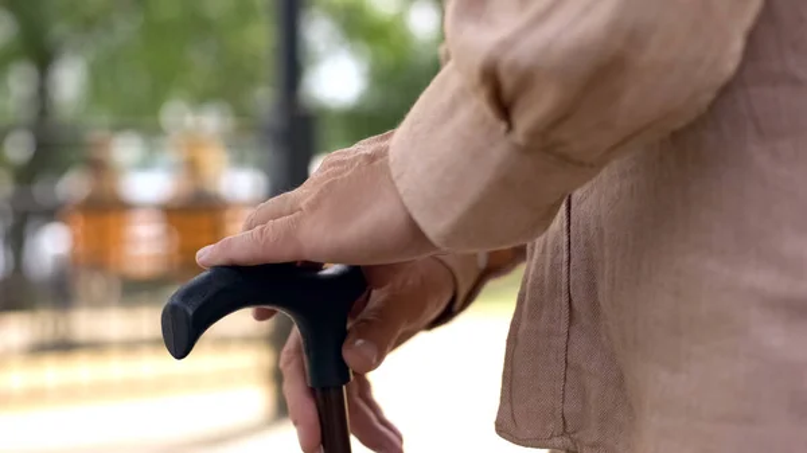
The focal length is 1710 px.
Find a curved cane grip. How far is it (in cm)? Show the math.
Position in the image: (277, 293)
Edges: (167, 304), (347, 315)
Apparent size = √((347 - 167)² + (315 - 304)²) = 180 px
True size ≈ 11.9 cm
Depth = focal length × true size / apparent size = 1710 × 11.9 / 180 = 113.0 cm
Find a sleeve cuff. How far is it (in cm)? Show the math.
Position in the image: (474, 172)
Edges: (404, 121), (546, 226)
Apparent size = √((546 - 404)² + (226 - 121)²) = 177 px
True size ≈ 10.2 cm
Depth = focal length × true size / apparent size = 1710 × 10.2 / 177 = 98.5 cm
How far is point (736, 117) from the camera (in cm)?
99.1
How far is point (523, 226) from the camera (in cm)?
100.1
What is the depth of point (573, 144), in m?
0.951
